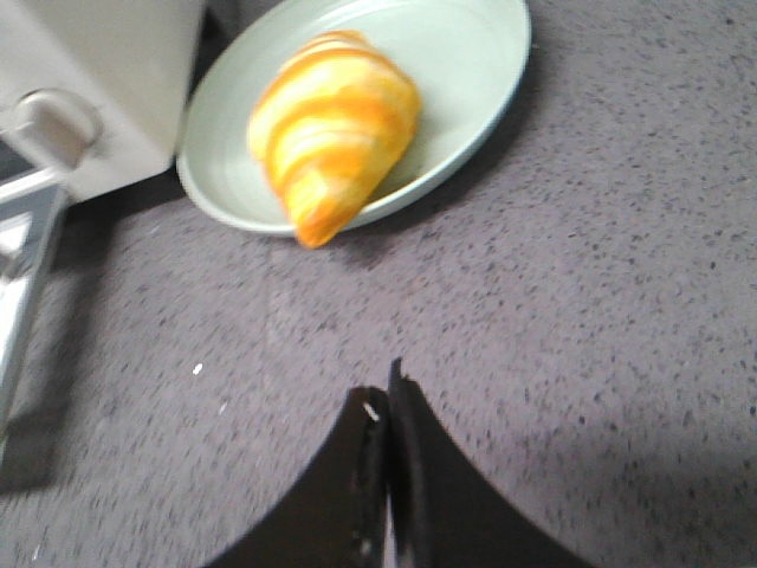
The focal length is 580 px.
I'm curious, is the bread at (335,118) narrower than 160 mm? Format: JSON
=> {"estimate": true}
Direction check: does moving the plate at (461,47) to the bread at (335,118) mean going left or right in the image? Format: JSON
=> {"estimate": "left"}
